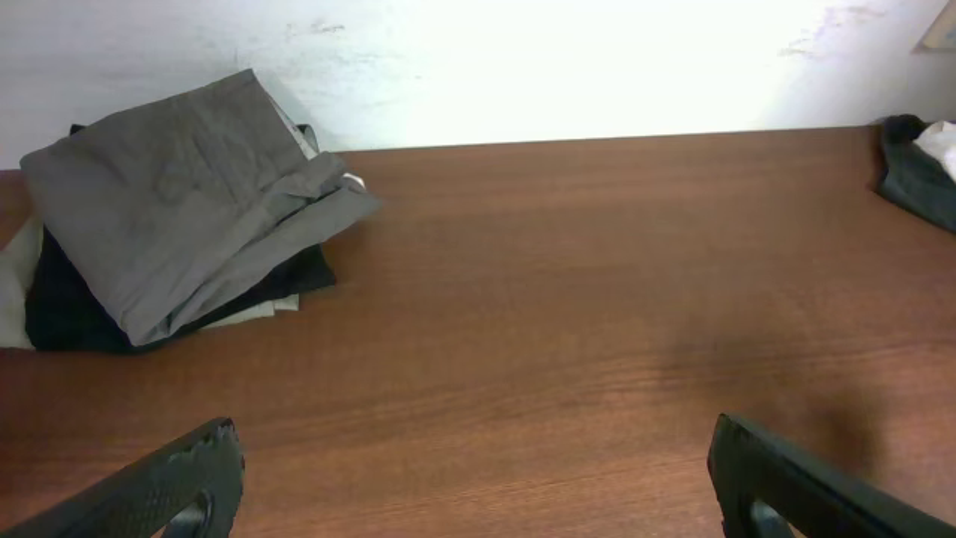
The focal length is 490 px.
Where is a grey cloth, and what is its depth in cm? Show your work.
Pixel: (184, 196)
Edges: (73, 262), (287, 129)
Size in pixels = sqrt((287 - 73)^2 + (262 - 129)^2) = 252 px
Actual size: about 25.0 cm
Depth = focal length * actual size / size in pixels = 490 * 25.0 / 252 = 48.6 cm
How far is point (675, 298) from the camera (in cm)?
55.2
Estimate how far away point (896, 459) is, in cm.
44.5
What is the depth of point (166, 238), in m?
0.439
